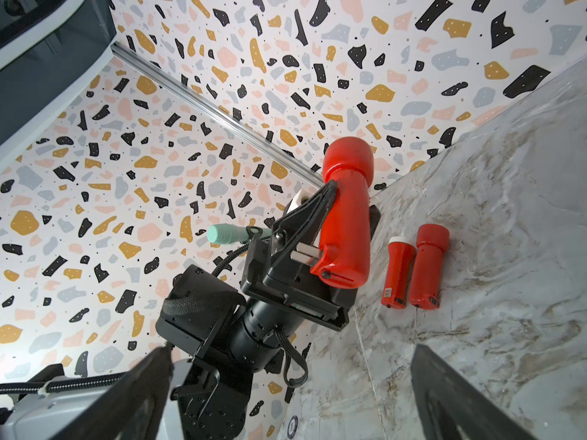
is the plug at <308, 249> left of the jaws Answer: no
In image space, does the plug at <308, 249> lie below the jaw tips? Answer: No.
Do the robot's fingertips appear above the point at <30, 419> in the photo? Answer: Yes.
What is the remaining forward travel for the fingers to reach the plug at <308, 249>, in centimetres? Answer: Approximately 8.5 centimetres.
